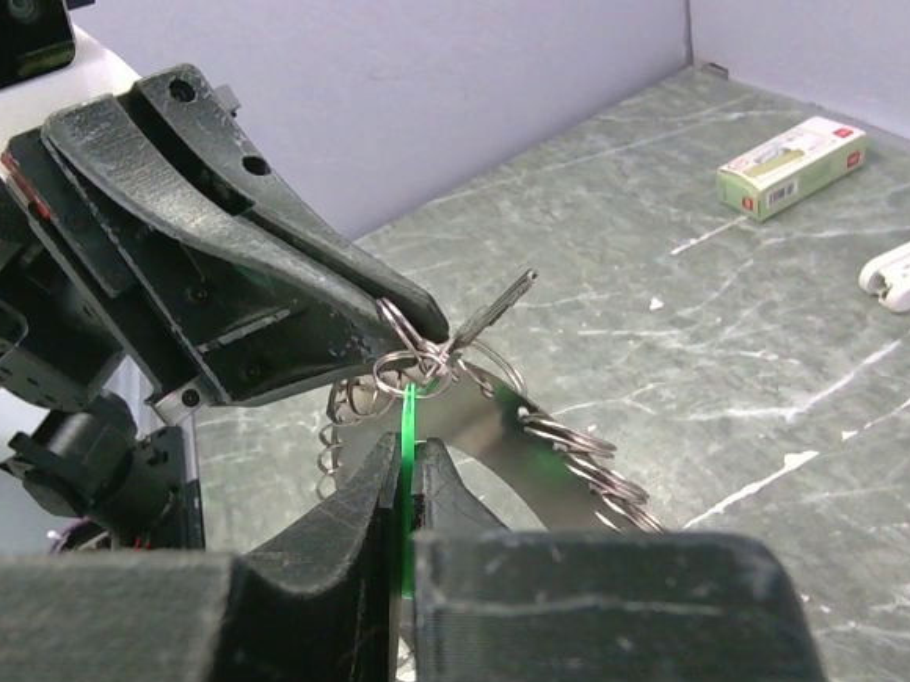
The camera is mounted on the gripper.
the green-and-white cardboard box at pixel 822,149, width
6.3 centimetres.
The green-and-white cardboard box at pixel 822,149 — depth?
53.0 centimetres.
